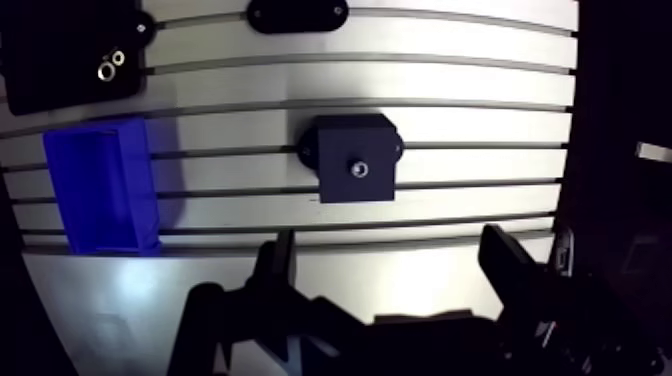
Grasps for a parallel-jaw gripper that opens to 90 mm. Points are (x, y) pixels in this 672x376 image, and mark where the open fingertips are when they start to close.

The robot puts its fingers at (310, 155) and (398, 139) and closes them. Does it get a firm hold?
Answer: Yes

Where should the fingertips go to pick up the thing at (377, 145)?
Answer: [[310, 160], [399, 157]]

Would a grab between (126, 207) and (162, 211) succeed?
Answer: Yes

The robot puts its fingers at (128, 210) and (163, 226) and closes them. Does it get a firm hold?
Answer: Yes

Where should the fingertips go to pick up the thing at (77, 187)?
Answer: [[122, 177], [153, 172]]

